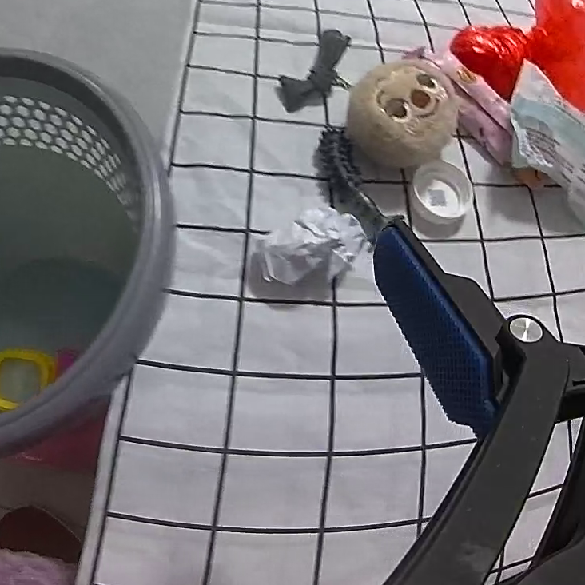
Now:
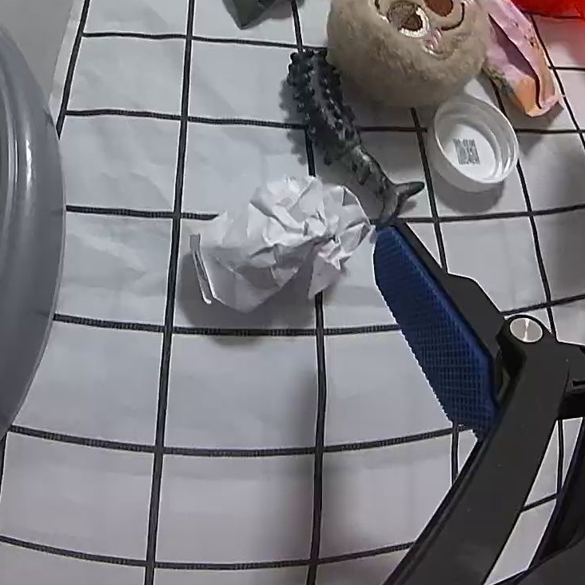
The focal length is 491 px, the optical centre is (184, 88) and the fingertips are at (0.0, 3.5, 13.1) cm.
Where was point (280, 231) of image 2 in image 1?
[312, 237]
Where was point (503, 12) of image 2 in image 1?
[484, 95]
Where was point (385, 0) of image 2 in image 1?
[384, 98]
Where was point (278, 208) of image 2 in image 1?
[311, 224]
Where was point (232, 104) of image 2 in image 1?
[282, 163]
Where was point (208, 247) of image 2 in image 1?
[267, 246]
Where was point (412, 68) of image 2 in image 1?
[399, 142]
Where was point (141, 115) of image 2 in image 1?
[222, 168]
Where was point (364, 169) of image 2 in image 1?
[365, 206]
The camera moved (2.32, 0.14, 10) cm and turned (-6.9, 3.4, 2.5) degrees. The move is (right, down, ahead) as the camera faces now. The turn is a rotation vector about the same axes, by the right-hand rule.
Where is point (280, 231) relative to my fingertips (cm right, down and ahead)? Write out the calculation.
In image 1: (312, 237)
Lens distortion: too large to triangulate
Depth ~ 13.0 cm
Right of the camera ~ 2.7 cm
Down from the camera ~ 4.0 cm
From the fingertips = (right, down, depth) - fingertips = (2.7, 4.0, 13.0) - (0.0, 3.5, 13.1) = (2.7, 0.5, -0.1) cm
Is that point where the fingertips would close? maybe
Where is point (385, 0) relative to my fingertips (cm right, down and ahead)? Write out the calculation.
In image 1: (384, 98)
Lens distortion: too large to triangulate
Depth ~ 16.9 cm
Right of the camera ~ 7.5 cm
Down from the camera ~ -3.3 cm
From the fingertips = (right, down, depth) - fingertips = (7.5, -3.3, 16.9) - (0.0, 3.5, 13.1) = (7.5, -6.8, 3.8) cm
Is that point where the fingertips would close? no
